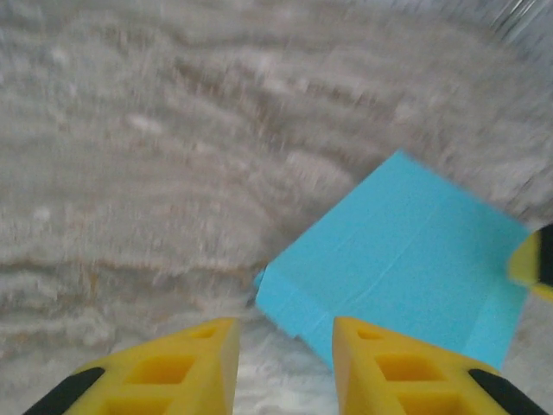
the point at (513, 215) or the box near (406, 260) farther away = point at (513, 215)
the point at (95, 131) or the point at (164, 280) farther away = point at (95, 131)
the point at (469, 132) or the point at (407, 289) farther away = point at (469, 132)
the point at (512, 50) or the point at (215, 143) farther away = point at (512, 50)
